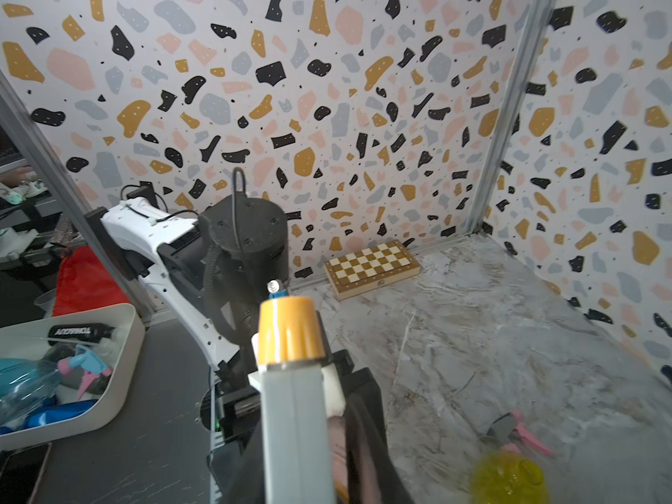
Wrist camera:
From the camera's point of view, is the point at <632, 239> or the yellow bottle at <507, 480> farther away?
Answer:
Between the yellow bottle at <507, 480> and the point at <632, 239>, the object deeper in the scene is the point at <632, 239>.
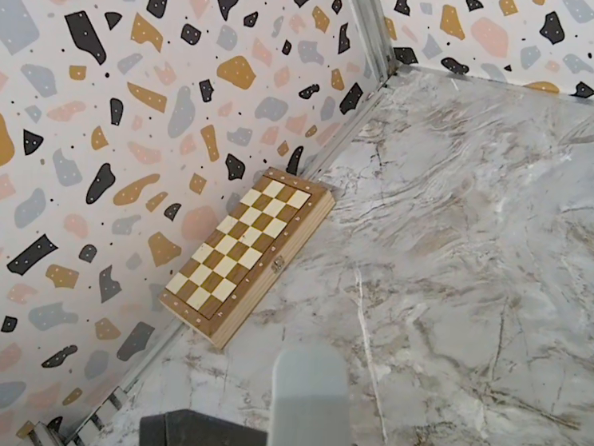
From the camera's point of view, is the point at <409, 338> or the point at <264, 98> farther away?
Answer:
Between the point at <264, 98> and the point at <409, 338>, the object deeper in the scene is the point at <264, 98>.
